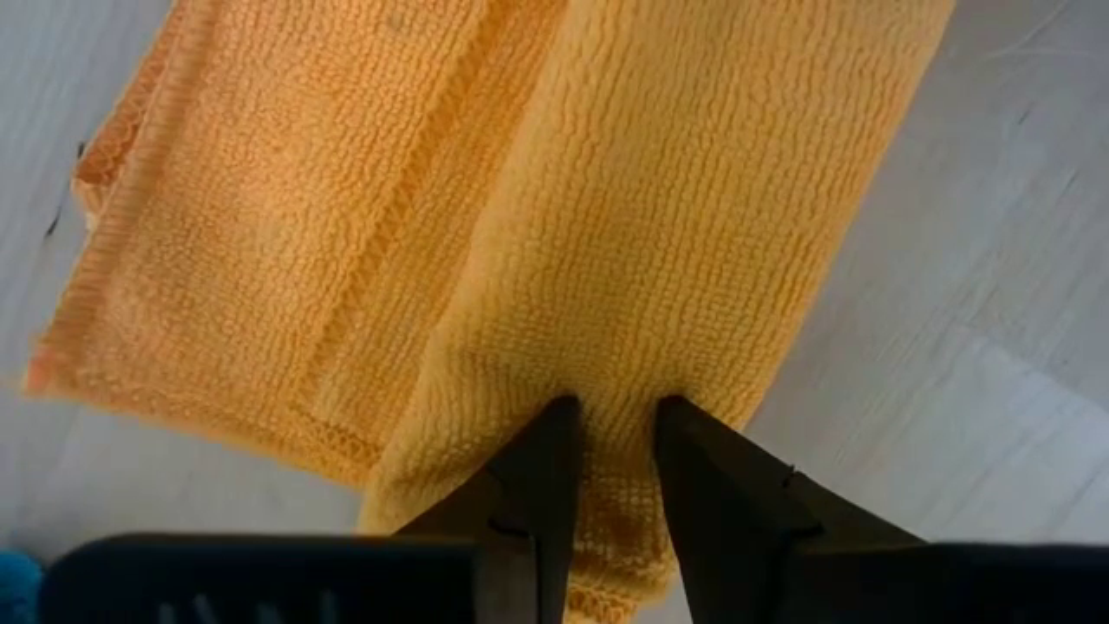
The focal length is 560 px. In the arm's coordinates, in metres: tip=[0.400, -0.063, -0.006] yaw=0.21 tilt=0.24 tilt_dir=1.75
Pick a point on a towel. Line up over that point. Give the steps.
Towel: at (460, 208)
Spot straight below the gripper: (611, 415)
Offset right in the picture ≈ -0.030 m
Offset up in the picture ≈ 0.040 m
Picture right, in the arm's axes = (cos(yaw), sin(yaw)) = (cos(0.21), sin(0.21)) = (0.978, 0.208)
Picture up, in the arm's axes = (-sin(yaw), cos(yaw)) = (-0.208, 0.978)
Move = offset right · picture right + offset up · picture up = -0.030 · (0.978, 0.208) + 0.040 · (-0.208, 0.978) = (-0.038, 0.033) m
Target = tip + move = (0.400, -0.063) + (-0.038, 0.033) = (0.362, -0.030) m
Distance to move = √((-0.038)² + 0.033²) = 0.050 m
Lined up before moving (within 0.02 m)? 0.050 ≥ 0.02, so no
